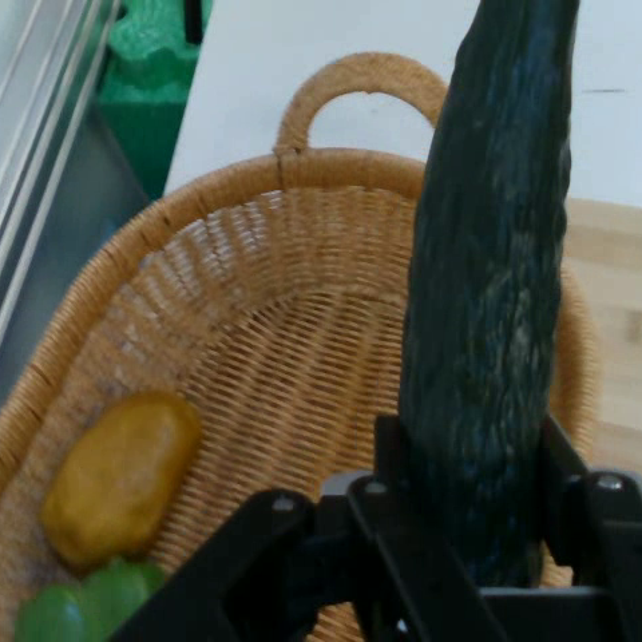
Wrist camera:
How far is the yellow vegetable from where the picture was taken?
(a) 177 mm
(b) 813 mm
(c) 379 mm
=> c
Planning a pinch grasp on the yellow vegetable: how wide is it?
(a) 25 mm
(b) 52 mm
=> b
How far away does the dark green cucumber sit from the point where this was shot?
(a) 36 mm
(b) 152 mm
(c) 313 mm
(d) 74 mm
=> b
